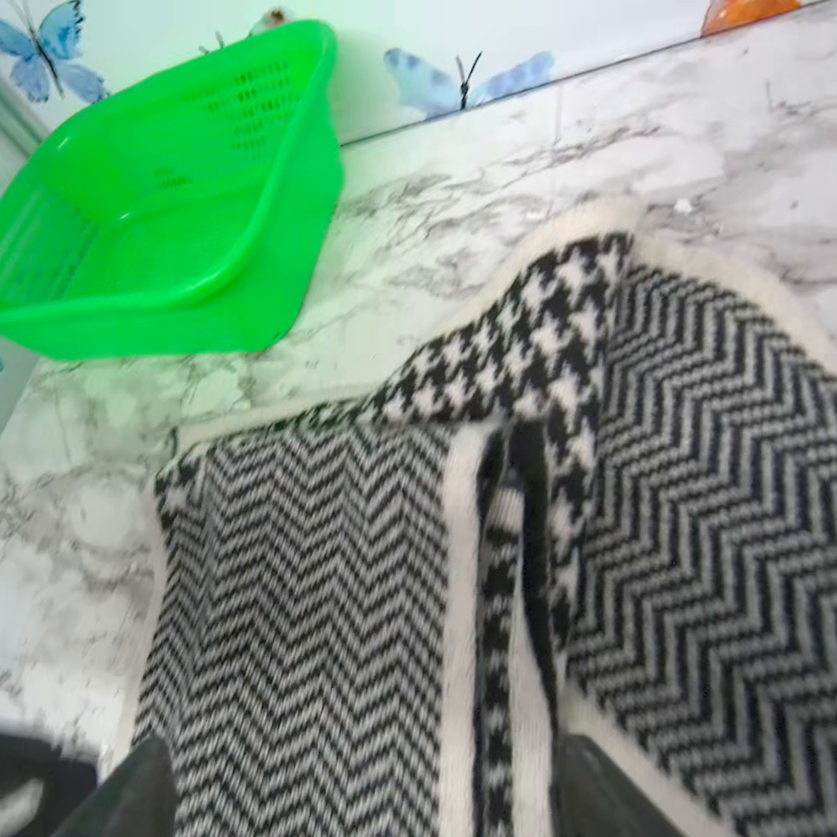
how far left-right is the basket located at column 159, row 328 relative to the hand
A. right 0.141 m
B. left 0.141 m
B

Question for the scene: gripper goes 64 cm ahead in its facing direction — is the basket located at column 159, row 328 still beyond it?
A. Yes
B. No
B

